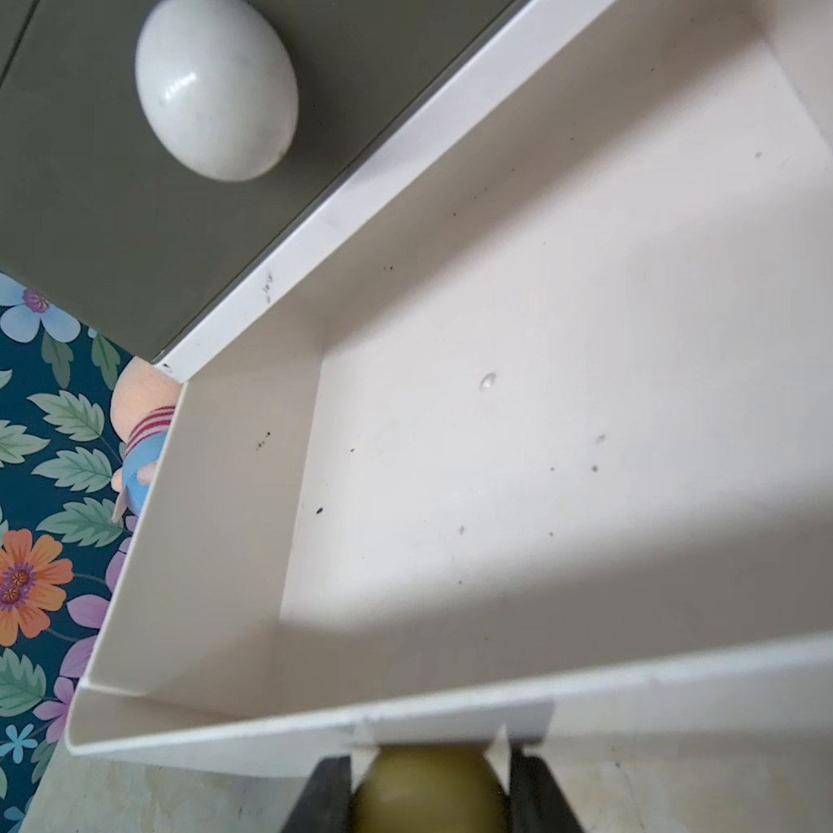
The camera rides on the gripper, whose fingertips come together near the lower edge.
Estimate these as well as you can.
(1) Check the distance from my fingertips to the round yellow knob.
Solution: 1.5 cm.
